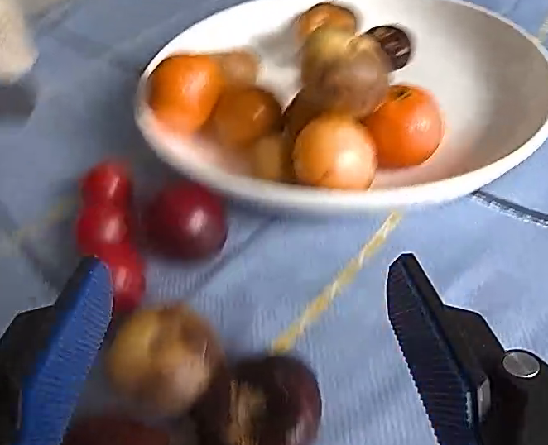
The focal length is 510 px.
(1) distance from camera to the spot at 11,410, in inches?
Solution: About 3 in.
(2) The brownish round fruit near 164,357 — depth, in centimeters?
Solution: Its depth is about 18 cm.
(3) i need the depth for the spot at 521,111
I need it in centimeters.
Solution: I'd say 27 cm.
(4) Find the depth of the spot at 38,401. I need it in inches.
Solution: About 3 in.
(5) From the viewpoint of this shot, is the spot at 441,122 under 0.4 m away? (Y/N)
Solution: Y
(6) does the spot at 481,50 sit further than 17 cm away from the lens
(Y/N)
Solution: Y
